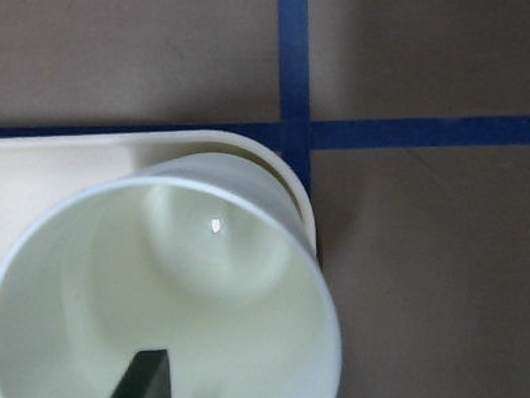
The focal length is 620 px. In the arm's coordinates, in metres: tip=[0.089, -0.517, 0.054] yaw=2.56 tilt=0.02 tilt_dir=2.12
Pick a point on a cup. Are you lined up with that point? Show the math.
Cup: pixel (184, 257)
Where the gripper would land: (351, 279)
Gap right in the image: about -0.058 m
Gap up in the image: about 0.010 m
Image right, in the arm's axes = (cos(yaw), sin(yaw)) = (cos(2.56), sin(2.56)) = (-0.836, 0.549)
Image up, in the arm's axes = (-sin(yaw), cos(yaw)) = (-0.549, -0.836)
Move = gap right * image right + gap up * image up = -0.058 * (-0.836, 0.549) + 0.010 * (-0.549, -0.836) = (0.043, -0.040) m
New position = tip + move = (0.089, -0.517) + (0.043, -0.040) = (0.132, -0.557) m
Distance to move = sqrt(0.043^2 + (-0.040)^2) = 0.059 m
Lined up (within 0.02 m)? 0.059 >= 0.02, so no
